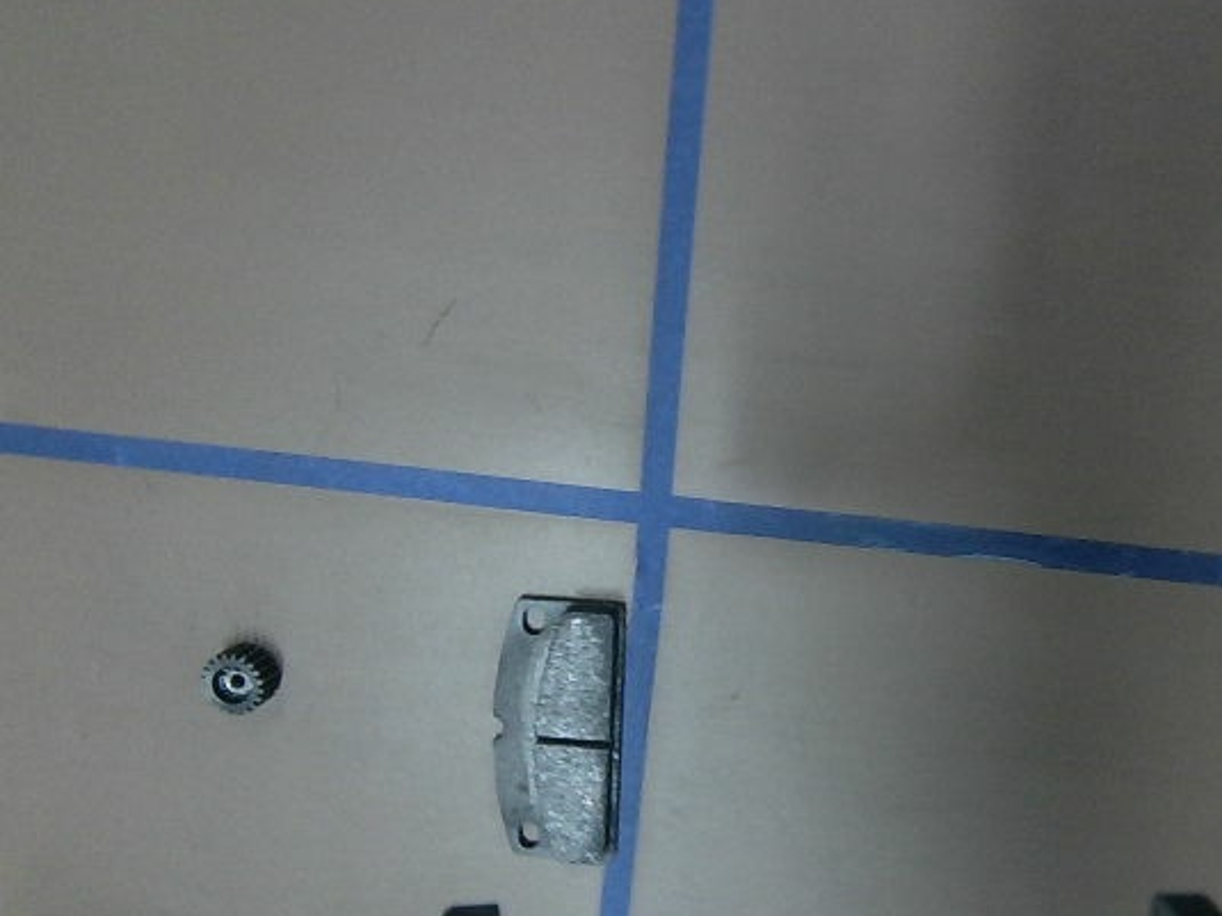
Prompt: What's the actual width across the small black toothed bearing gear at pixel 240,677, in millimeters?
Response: 24 mm.

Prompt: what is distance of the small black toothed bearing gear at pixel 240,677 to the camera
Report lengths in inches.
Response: 13.5 in.

